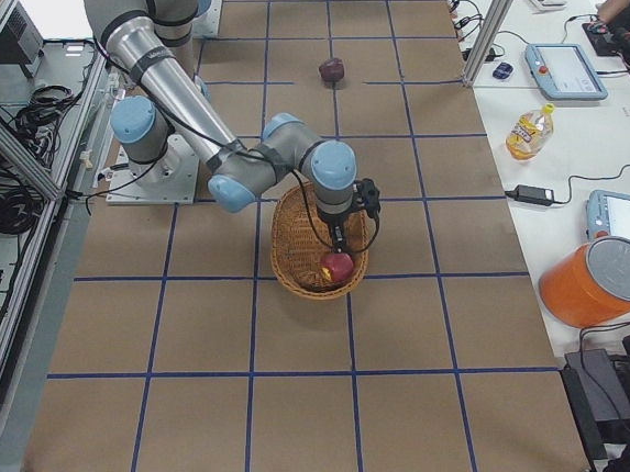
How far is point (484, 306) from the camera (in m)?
1.02
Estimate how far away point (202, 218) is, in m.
1.15
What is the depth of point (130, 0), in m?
0.66
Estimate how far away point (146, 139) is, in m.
1.04
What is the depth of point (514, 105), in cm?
146.2
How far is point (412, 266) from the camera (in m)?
1.07
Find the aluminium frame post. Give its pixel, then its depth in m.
(487, 43), 1.255 m
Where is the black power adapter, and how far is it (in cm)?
(541, 195), 125.5 cm
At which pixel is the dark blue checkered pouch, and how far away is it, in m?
(503, 70), 1.526 m
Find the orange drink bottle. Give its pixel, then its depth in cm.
(532, 130), 125.1 cm
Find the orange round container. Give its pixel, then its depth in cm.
(600, 281), 91.6 cm
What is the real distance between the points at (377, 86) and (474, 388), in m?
0.99
